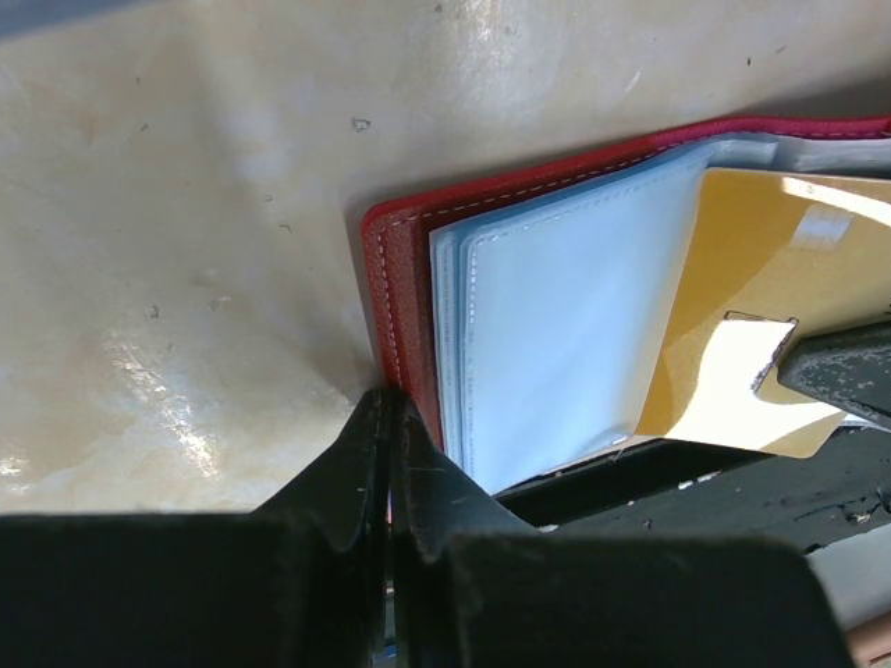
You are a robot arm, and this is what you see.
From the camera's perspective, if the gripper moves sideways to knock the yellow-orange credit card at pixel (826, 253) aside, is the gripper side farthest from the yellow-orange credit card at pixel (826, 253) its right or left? left
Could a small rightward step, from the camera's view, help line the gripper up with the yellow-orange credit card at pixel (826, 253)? yes
